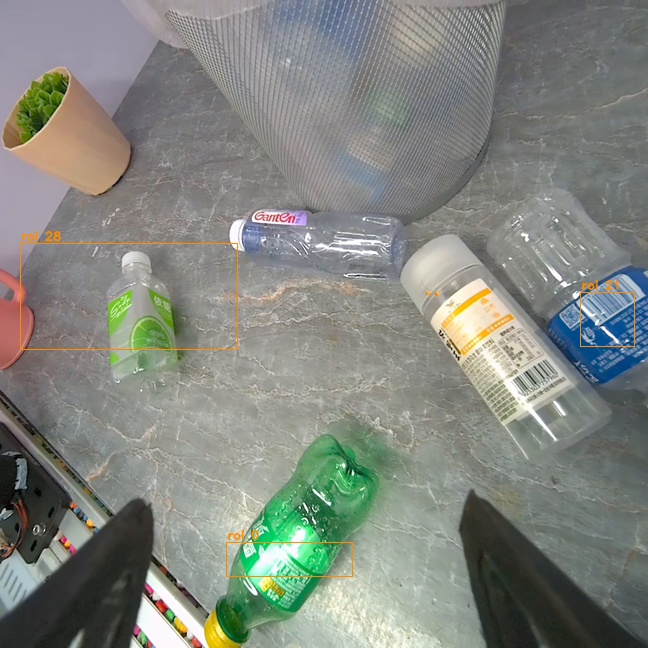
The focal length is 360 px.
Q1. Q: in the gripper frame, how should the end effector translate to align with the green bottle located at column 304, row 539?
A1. Correction is 0.1 centimetres right and 15.4 centimetres down.

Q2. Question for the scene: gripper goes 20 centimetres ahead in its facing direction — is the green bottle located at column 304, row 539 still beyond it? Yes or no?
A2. No

